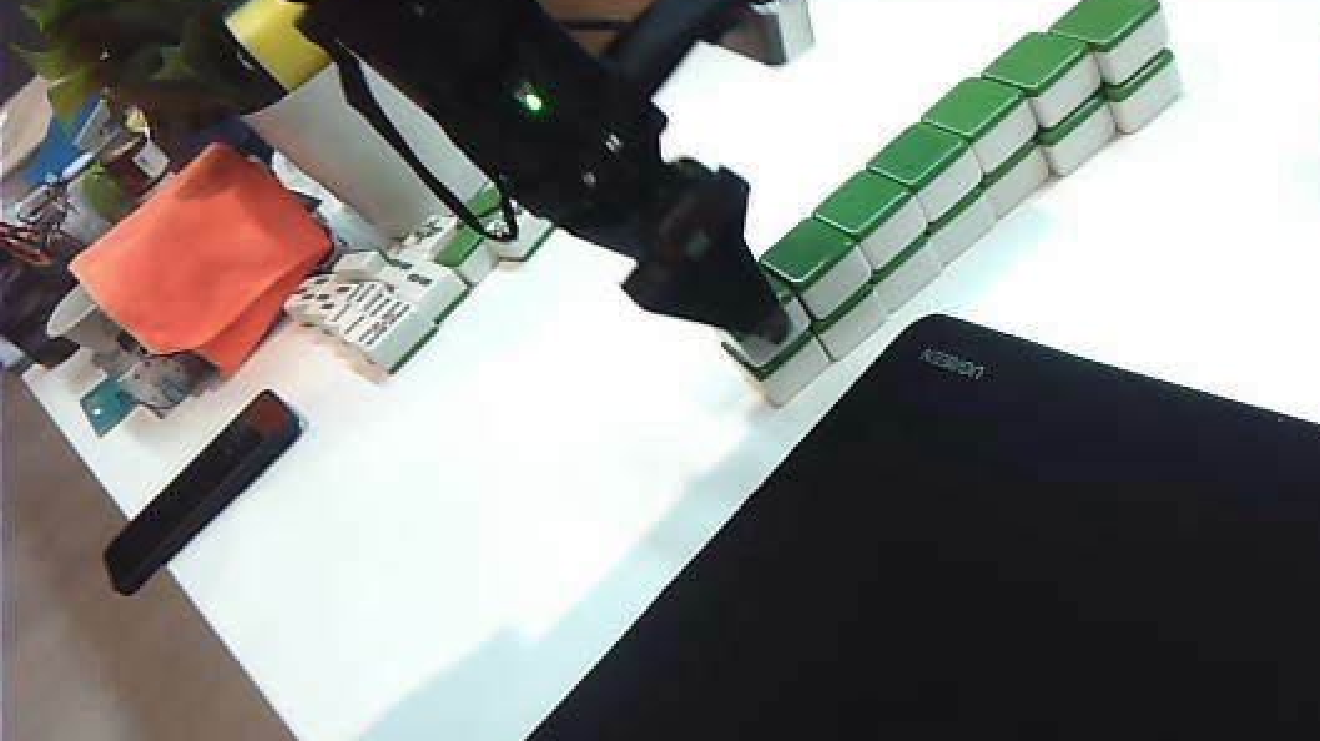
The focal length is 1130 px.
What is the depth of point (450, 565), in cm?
56.3
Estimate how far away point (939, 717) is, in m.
0.359
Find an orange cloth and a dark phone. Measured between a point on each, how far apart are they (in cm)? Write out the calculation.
Orange cloth: at (203, 250), depth ≈ 84.7 cm
Dark phone: at (208, 487), depth ≈ 73.8 cm
Gap across the image ≈ 18.9 cm
Depth gap = 84.7 - 73.8 = 10.9 cm
Total distance = √(gap across the image² + depth gap²) = √(18.9² + 10.9²) = 21.8 cm
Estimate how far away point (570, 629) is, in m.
0.485
